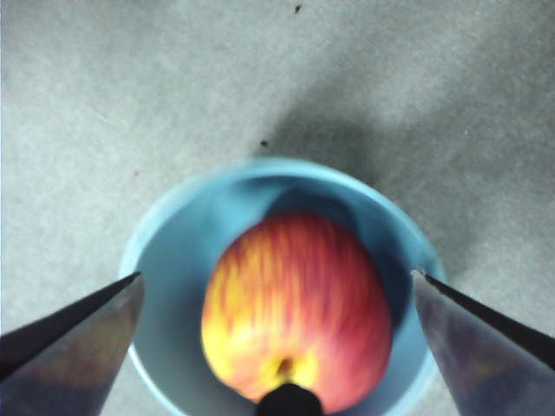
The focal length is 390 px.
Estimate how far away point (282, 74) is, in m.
0.180
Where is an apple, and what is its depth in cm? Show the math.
Location: (296, 311)
Edges: (205, 296), (390, 325)
Size in pixels = √((390 − 205)² + (325 − 296)²) = 187 px
True size ≈ 7.0 cm
Distance from the camera = focal length × true size / size in pixels = 390 × 7.0 / 187 = 14.6 cm
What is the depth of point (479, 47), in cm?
16.6
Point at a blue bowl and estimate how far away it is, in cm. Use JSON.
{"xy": [176, 246], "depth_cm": 16.8}
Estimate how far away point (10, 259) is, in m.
0.222
